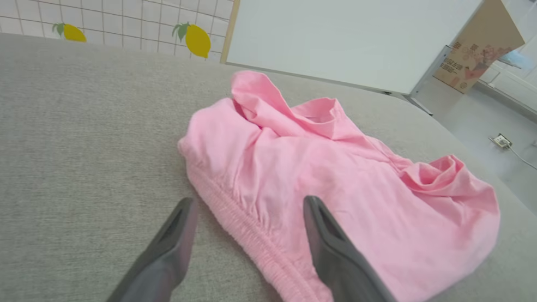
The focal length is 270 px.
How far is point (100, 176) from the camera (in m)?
0.180
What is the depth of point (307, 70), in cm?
114.8
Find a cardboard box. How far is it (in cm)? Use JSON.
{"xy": [488, 38], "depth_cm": 201.0}
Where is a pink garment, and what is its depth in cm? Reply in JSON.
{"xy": [273, 153], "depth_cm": 19.2}
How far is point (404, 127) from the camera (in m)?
0.416
